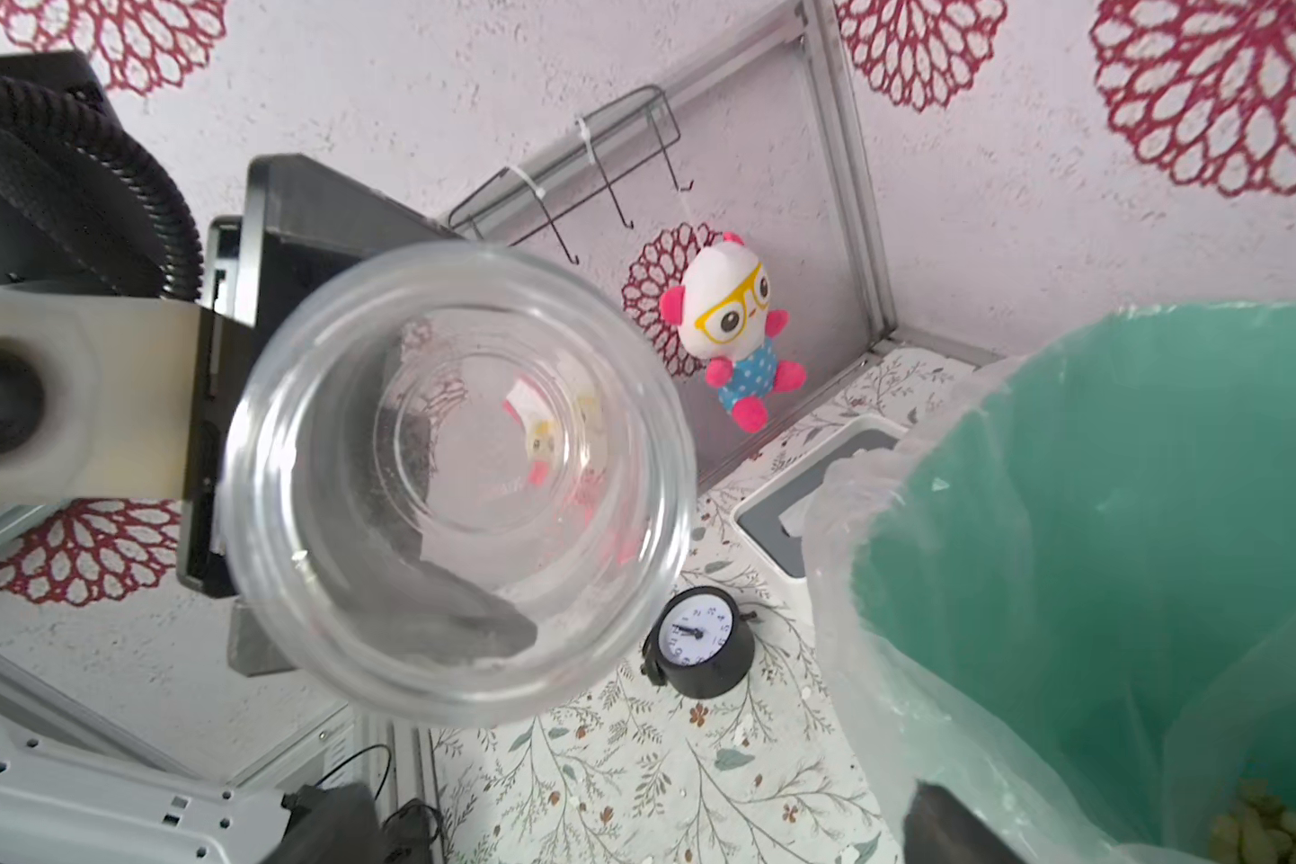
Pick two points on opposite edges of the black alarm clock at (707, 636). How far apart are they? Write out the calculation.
Actual span: about 8.9 cm
Endpoints: (676, 689), (731, 597)
Apparent span = sqrt((731 - 676)^2 + (689 - 597)^2) = 107 px
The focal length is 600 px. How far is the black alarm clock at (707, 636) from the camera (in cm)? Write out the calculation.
Distance from the camera = focal length * actual span / apparent span = 600 * 8.9 / 107 = 49.9 cm
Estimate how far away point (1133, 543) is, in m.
0.31
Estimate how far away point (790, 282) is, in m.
0.77
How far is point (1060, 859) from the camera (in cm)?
14.3
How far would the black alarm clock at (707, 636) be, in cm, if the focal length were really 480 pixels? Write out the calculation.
Distance from the camera = focal length * actual span / apparent span = 480 * 8.9 / 107 = 39.9 cm
